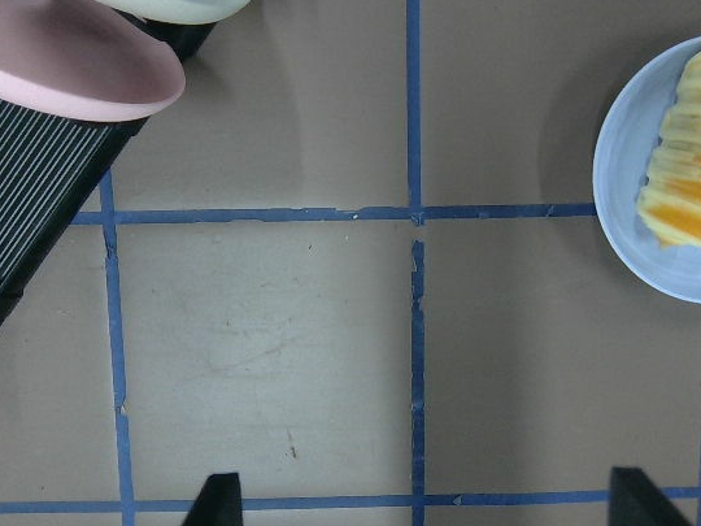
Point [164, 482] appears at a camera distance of 50 centimetres.
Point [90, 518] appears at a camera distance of 51 centimetres.
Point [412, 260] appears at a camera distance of 48 centimetres.
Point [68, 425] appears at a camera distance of 50 centimetres.
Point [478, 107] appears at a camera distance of 46 centimetres.
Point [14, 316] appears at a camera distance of 49 centimetres.
